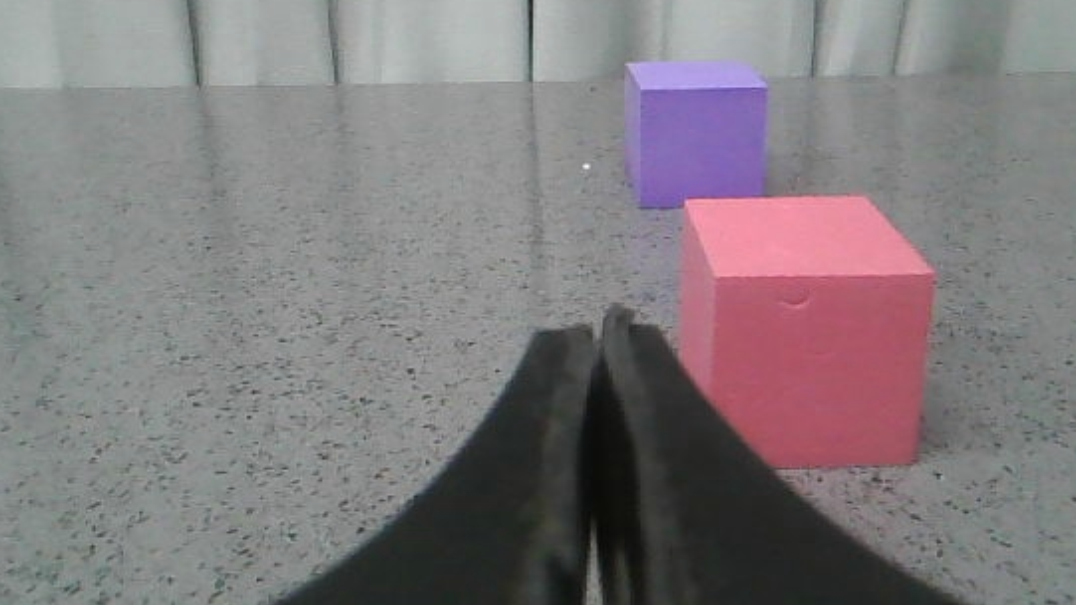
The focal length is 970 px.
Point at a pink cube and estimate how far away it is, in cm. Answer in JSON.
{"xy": [806, 329], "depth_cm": 26.3}
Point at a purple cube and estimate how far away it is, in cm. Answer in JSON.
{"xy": [697, 134], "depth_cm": 46.5}
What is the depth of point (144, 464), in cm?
28.5
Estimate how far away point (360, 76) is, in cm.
72.8
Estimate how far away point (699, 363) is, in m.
0.286
